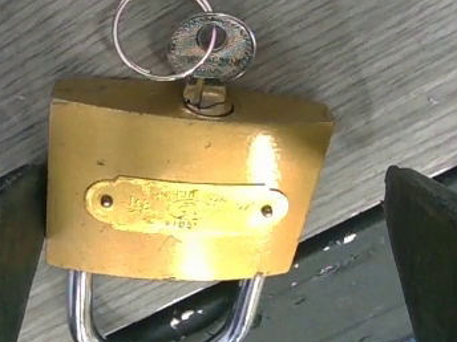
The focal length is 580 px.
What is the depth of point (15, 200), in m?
0.12
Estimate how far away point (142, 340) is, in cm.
18.5
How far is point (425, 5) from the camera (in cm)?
13.9
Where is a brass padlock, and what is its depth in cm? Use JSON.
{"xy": [187, 158], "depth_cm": 12.8}
